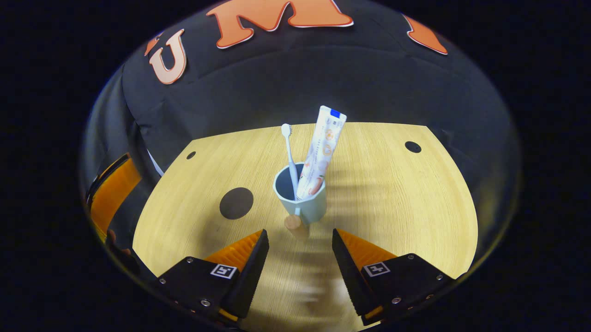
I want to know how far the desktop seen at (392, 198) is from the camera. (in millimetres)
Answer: Roughly 245 mm.
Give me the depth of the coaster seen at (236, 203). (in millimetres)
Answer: It's roughly 318 mm from the lens.
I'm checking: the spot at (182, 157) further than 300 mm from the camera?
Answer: Yes
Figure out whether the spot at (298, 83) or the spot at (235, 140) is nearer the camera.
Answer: The spot at (298, 83), it seems.
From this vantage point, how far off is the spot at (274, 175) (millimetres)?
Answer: Somewhere near 355 mm.
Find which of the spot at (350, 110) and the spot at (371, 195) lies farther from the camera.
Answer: The spot at (350, 110) is deeper.
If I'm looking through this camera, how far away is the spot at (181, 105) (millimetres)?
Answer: Estimated at 412 mm.
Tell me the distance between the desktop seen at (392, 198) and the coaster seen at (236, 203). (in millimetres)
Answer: Estimated: 324 mm.
